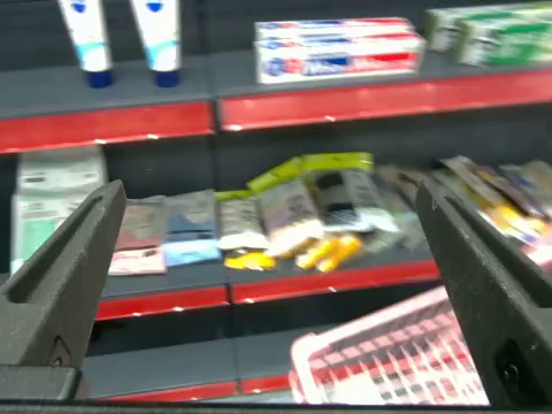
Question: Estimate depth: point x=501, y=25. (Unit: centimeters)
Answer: 53.7 centimeters

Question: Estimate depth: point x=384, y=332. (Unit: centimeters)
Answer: 51.5 centimeters

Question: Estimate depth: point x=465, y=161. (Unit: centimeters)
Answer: 101.2 centimeters

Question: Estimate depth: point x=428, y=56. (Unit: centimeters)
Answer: 57.0 centimeters

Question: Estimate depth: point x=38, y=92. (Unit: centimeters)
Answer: 47.1 centimeters

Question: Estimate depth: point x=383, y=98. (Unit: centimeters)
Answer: 51.1 centimeters

